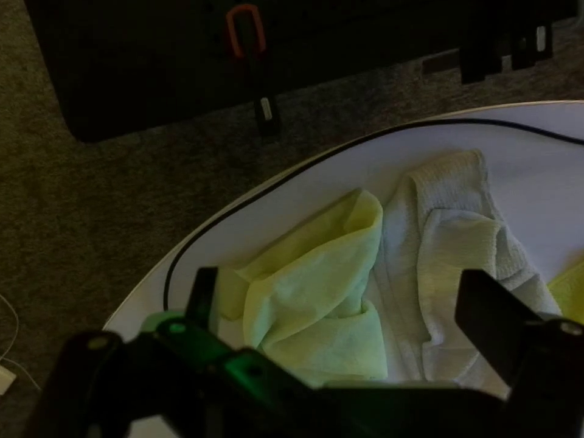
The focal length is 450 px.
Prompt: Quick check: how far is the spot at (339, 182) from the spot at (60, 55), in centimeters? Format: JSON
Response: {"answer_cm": 31.7}

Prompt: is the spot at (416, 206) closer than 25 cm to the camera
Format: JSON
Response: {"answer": false}

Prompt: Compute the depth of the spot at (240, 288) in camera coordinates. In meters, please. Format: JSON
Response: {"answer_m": 0.557}

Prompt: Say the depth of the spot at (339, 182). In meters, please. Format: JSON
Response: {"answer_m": 0.530}

